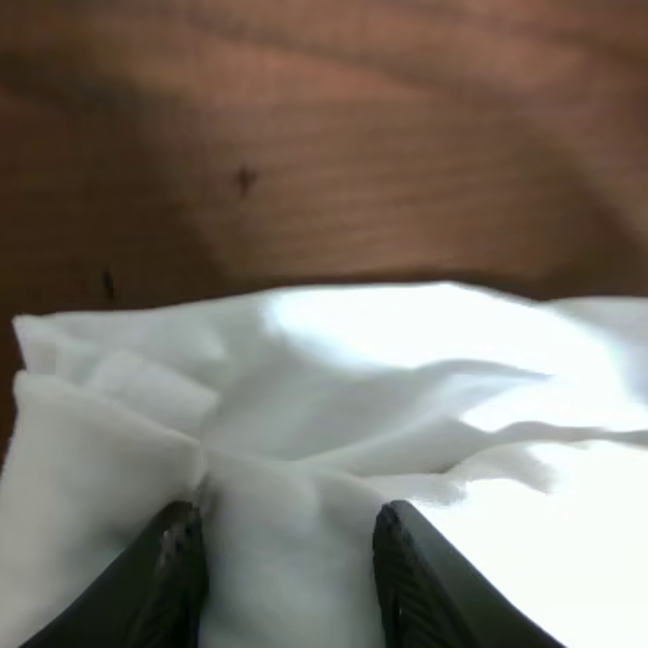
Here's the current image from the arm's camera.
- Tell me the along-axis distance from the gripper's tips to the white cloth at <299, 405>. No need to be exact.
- 3 cm.
